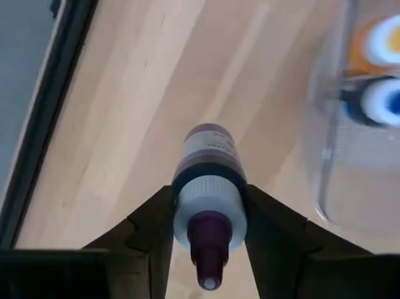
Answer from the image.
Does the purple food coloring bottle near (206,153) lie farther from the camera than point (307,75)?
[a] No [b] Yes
a

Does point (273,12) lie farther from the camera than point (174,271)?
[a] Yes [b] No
b

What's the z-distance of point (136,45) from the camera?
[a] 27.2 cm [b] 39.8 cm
a

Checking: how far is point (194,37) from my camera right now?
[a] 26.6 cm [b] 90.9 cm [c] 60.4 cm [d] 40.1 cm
a

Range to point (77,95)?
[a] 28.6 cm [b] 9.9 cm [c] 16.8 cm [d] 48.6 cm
a

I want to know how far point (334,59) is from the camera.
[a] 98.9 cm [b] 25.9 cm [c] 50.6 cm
b

